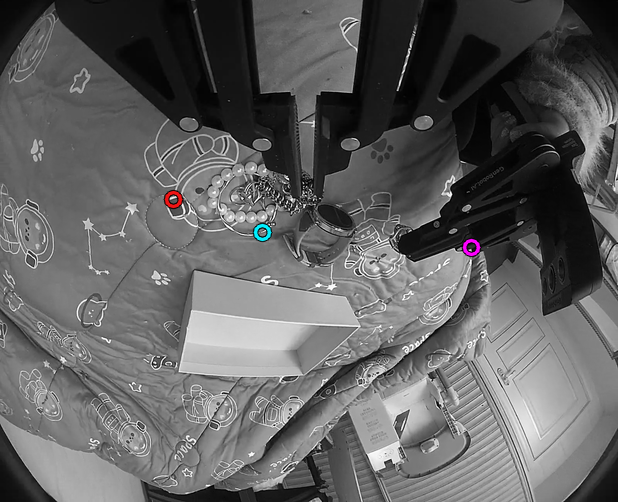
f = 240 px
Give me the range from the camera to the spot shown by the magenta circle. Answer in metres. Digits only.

0.177

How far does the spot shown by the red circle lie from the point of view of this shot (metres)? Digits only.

0.169

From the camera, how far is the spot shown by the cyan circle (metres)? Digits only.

0.209

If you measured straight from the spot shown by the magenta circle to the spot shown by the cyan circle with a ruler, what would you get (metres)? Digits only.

0.190

